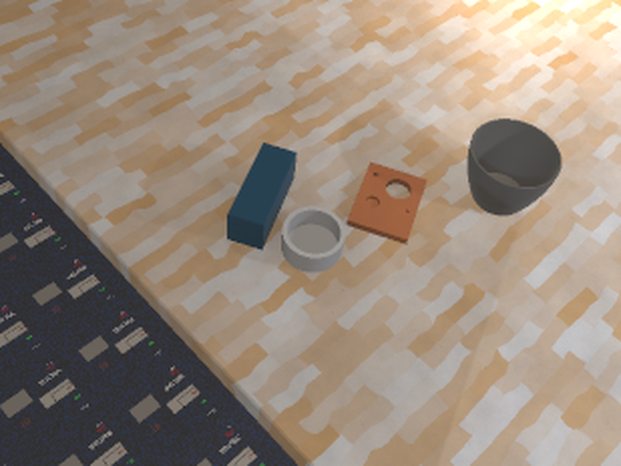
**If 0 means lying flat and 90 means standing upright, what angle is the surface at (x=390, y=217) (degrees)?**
Roughly 0 degrees.

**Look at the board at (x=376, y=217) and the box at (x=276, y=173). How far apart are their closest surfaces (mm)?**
Roughly 71 mm.

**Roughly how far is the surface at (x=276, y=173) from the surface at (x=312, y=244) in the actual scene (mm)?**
Roughly 81 mm.

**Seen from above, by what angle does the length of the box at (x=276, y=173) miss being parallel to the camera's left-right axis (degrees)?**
Roughly 72 degrees.

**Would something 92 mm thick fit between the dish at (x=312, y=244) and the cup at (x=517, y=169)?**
Yep.

